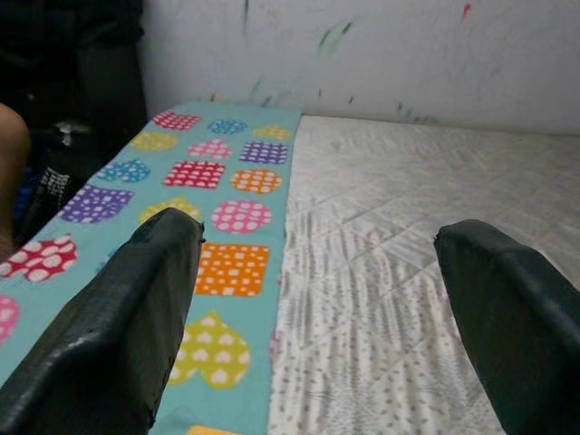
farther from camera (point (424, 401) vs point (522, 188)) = point (522, 188)
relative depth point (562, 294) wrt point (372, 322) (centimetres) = -49.8
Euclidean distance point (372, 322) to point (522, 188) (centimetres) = 68.0
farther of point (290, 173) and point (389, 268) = point (290, 173)
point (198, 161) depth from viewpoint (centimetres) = 97.9
